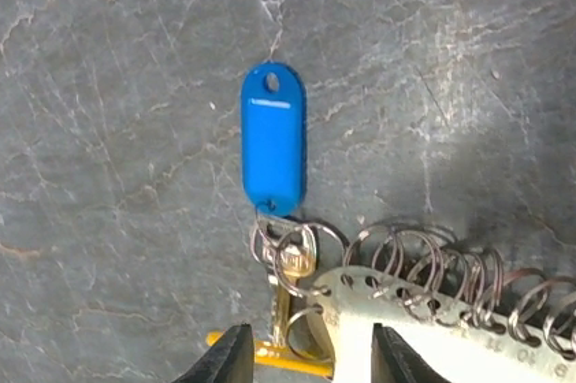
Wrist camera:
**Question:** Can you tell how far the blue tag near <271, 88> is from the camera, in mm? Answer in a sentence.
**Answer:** The blue tag near <271, 88> lies at roughly 182 mm from the camera.

